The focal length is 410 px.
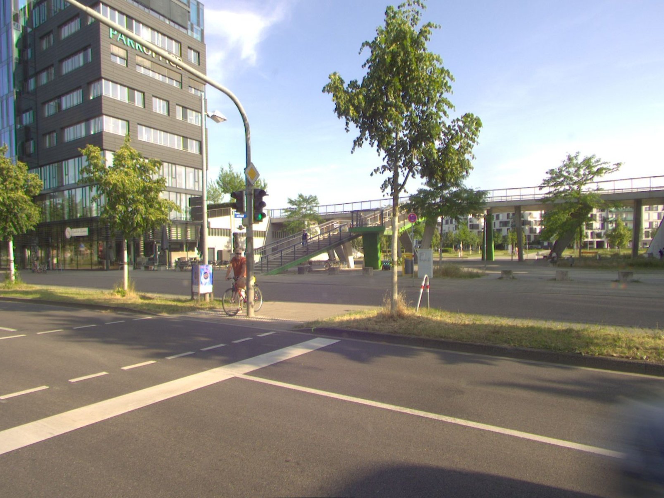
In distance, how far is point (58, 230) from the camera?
134 ft

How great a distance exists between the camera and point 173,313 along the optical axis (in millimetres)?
10715

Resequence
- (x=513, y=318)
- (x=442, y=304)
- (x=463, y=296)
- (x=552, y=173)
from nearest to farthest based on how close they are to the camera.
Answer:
1. (x=513, y=318)
2. (x=442, y=304)
3. (x=463, y=296)
4. (x=552, y=173)

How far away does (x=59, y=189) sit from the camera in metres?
41.2

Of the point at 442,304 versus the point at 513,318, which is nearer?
the point at 513,318

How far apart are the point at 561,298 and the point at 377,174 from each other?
9.45 m

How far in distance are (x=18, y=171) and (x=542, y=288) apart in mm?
23738

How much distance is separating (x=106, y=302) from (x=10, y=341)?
208 inches

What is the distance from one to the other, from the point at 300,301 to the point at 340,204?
38.3 m

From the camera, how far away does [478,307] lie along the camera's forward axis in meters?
12.7

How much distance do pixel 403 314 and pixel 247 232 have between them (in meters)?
7.11

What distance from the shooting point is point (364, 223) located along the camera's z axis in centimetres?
3437

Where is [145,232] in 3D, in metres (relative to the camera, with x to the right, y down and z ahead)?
(-6.10, -0.52, 12.99)

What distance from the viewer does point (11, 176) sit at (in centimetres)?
1761

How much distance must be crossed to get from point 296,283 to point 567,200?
30992 mm

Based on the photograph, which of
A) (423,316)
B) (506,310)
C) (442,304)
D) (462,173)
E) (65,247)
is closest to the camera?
(462,173)

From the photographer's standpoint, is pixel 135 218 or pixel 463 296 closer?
pixel 135 218

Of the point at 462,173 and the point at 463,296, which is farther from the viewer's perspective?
the point at 463,296

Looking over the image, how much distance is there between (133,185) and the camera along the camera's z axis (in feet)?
44.3

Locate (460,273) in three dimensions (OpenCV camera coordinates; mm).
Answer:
(7114, 1298, 22962)

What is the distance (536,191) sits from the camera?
4132 centimetres

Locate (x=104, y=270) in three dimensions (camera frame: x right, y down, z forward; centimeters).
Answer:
(-2152, 193, 3741)

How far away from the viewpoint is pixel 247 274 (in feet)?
36.2
